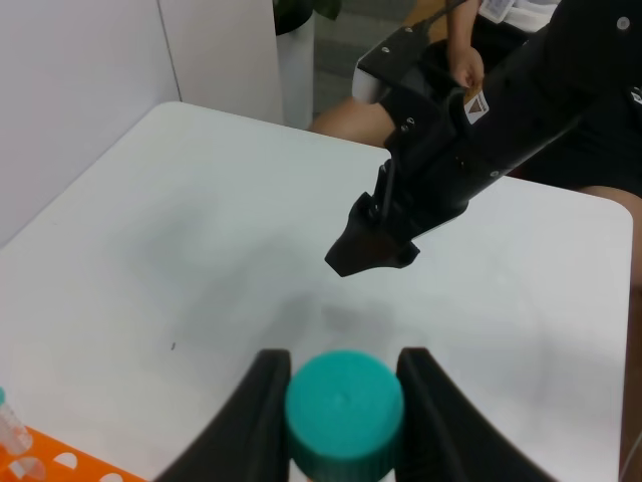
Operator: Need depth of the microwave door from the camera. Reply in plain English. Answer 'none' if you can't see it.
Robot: none
